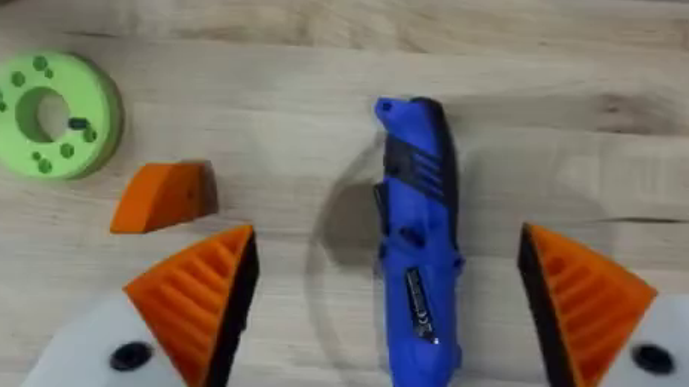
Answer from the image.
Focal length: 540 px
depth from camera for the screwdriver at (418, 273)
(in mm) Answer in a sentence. Looking through the camera, the screwdriver at (418, 273) is about 336 millimeters away.
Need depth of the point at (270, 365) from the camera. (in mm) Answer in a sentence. The distance from the camera to the point at (270, 365) comes out to 394 millimeters.
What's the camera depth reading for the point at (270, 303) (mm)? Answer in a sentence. The distance from the camera to the point at (270, 303) is 391 millimeters.
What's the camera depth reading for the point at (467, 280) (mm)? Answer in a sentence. The range from the camera to the point at (467, 280) is 375 millimeters.
